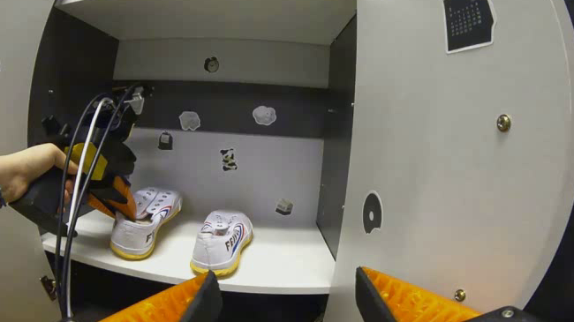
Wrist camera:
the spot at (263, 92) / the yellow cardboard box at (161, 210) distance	Yellow cardboard box not visible
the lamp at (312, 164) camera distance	Not in view
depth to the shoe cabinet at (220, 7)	15.0 inches
